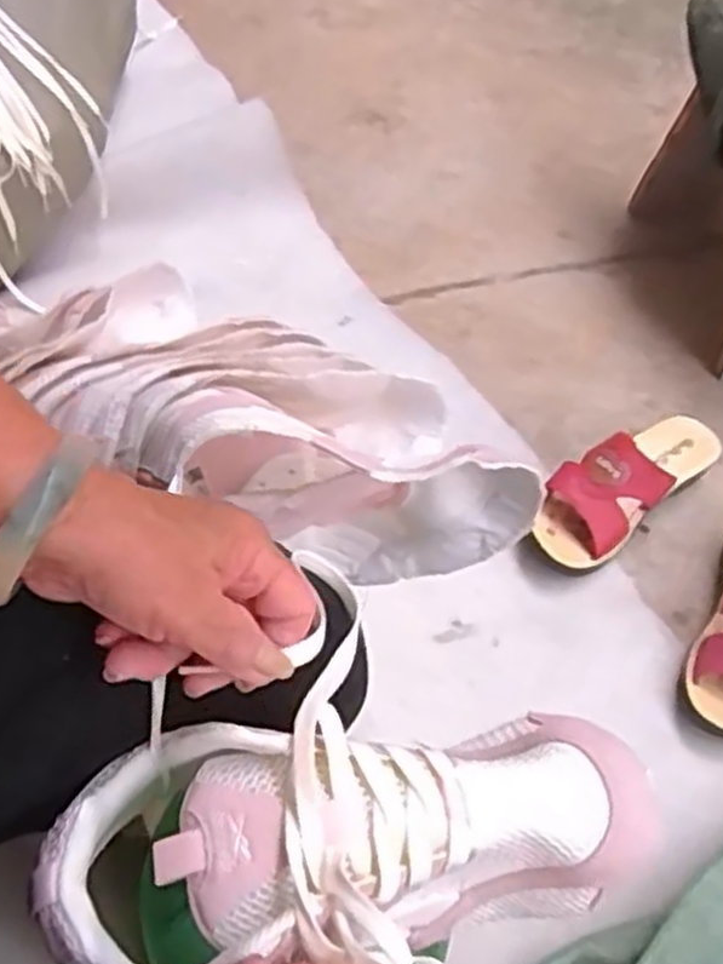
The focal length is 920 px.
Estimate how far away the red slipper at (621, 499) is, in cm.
85.8
